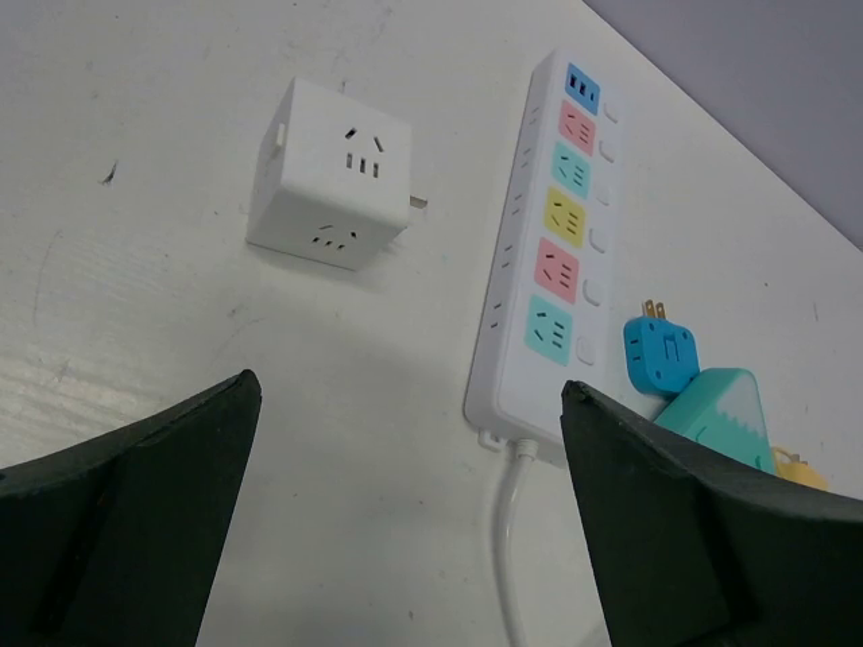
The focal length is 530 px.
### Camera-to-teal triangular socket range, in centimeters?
~34.9 centimeters.

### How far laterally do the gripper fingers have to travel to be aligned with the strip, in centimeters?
Right by 8.2 centimeters.

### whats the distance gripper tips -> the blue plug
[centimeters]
~28.7 centimeters.

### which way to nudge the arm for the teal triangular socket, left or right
Right.

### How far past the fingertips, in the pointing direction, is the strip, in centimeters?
~16.2 centimeters.

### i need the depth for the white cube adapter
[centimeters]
~22.3 centimeters.

